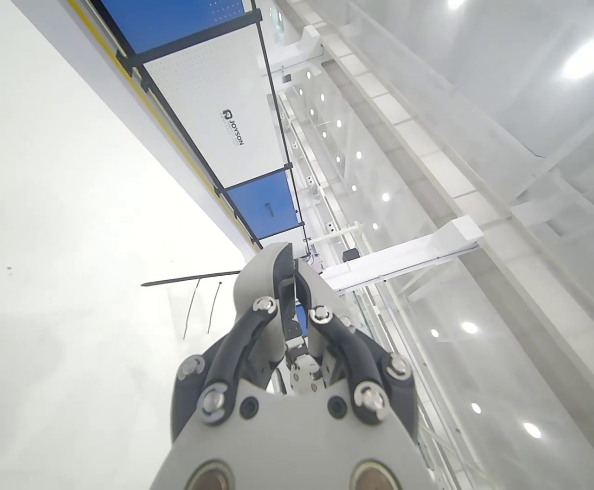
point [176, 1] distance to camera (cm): 133.8
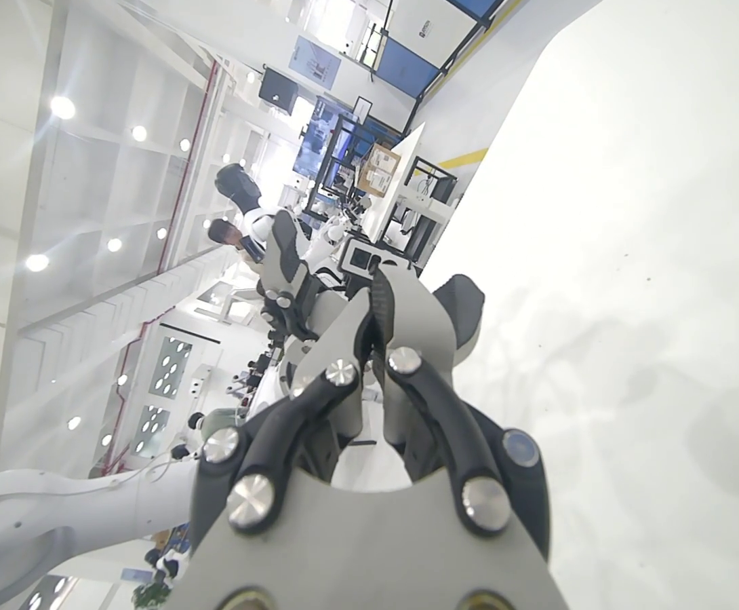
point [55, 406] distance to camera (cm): 429.6
